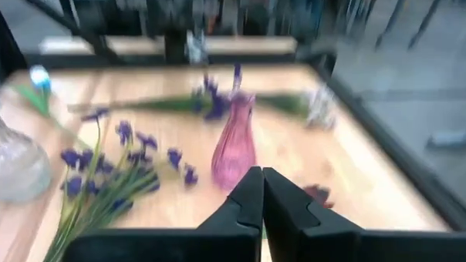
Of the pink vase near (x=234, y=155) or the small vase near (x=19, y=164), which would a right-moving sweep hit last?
the pink vase
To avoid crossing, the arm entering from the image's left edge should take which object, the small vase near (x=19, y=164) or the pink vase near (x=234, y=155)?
the small vase
